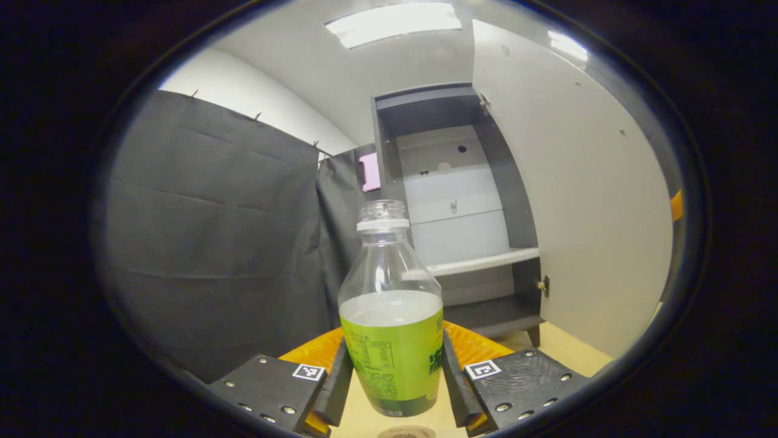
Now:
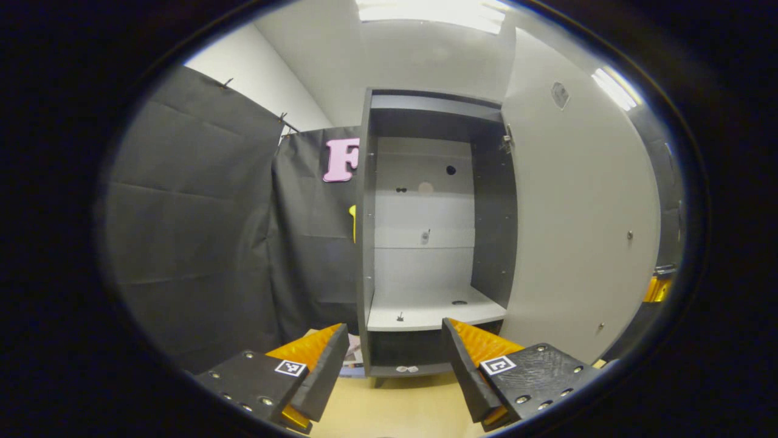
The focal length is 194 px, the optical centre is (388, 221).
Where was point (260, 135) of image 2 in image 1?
[299, 161]
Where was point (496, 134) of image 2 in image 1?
[478, 104]
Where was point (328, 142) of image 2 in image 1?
[360, 158]
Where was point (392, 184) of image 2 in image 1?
[415, 169]
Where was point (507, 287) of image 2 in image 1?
[534, 224]
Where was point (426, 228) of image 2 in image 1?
[453, 199]
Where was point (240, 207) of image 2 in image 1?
[292, 219]
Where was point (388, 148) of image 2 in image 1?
[406, 144]
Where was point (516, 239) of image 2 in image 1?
[522, 175]
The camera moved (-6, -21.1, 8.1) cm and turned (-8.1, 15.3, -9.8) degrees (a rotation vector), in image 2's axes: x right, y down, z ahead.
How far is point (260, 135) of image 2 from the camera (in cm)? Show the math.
Same point in image 1: (299, 161)
Lens distortion: too large to triangulate
Depth ≈ 98.0 cm
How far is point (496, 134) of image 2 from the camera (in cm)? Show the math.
Same point in image 1: (478, 104)
Lens distortion: too large to triangulate
Depth ≈ 49.0 cm
